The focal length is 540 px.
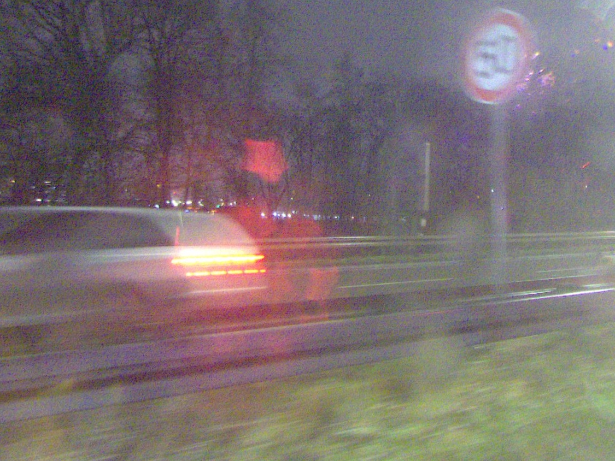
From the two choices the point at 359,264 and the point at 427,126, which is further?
the point at 427,126

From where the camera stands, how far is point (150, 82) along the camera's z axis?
77.2 feet

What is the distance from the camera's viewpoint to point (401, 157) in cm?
1814

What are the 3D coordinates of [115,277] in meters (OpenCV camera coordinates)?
(-1.94, 0.45, 5.71)

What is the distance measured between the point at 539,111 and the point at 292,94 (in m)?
19.7

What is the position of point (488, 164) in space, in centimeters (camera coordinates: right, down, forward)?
(1003, -353, 2892)

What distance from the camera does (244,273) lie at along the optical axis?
6.30m

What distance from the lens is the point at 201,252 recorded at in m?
6.13

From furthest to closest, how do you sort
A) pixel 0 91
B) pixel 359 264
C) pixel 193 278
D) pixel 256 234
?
pixel 0 91 → pixel 359 264 → pixel 256 234 → pixel 193 278

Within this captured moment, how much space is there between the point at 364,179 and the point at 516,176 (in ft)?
43.5

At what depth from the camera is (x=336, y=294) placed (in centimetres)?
872

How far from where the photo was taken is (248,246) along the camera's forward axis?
638 cm

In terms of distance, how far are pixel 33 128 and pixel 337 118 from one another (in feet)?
90.3

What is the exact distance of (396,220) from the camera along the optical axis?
18.1 metres

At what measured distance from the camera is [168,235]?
19.5ft

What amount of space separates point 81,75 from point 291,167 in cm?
1507

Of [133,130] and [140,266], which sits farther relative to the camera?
[133,130]

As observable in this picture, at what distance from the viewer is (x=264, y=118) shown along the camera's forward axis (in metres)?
22.6

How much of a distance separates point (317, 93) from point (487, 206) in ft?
69.2

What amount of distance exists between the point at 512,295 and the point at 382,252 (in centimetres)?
1134

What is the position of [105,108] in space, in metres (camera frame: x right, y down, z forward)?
(-9.18, -5.40, 25.39)

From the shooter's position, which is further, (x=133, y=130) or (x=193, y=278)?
(x=133, y=130)

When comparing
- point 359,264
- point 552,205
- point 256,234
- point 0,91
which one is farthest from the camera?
point 552,205
